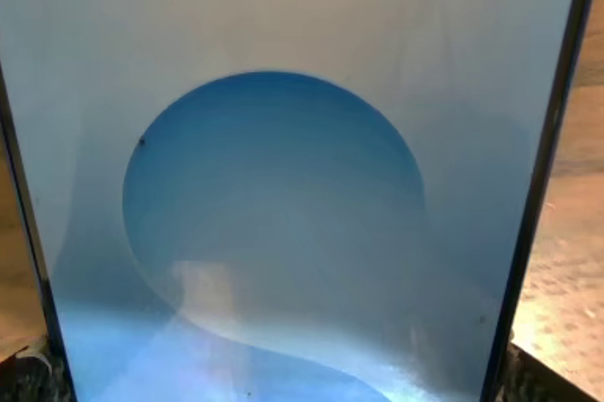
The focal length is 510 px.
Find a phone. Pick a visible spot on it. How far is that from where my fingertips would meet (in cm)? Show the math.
Where the fingertips would meet: pixel (278, 372), depth ≈ 9.5 cm
Phone: pixel (281, 74), depth ≈ 7.0 cm
Forward = object depth - fingertip depth = 7.0 - 9.5 = -2.5 cm
Right of the fingertips ≈ 0.1 cm
Down from the fingertips ≈ -5.0 cm
Distance = √(forward² + right² + down²) = √((-2.5)² + 0.1² + (-5.0)²) = 5.6 cm
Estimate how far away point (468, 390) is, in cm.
9.0
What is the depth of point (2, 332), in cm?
10.2
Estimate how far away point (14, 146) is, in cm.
7.6
